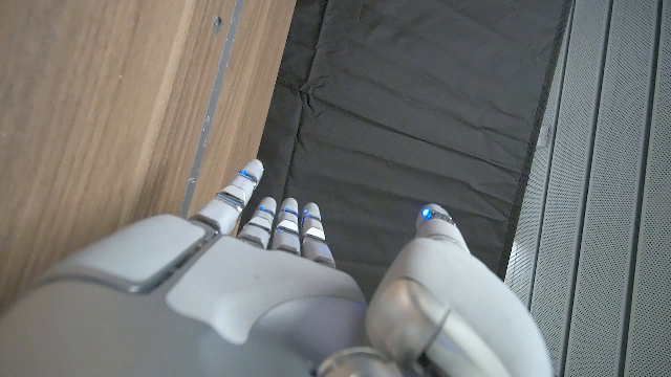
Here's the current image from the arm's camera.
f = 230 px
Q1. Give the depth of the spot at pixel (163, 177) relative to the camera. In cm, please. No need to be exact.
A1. 19 cm

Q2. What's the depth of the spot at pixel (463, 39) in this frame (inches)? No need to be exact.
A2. 29 in

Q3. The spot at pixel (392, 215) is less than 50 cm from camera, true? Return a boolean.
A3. false

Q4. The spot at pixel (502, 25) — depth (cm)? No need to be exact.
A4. 76 cm

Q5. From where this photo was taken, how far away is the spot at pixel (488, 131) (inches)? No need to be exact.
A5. 30 in

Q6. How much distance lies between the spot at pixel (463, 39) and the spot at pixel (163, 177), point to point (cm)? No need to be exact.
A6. 89 cm

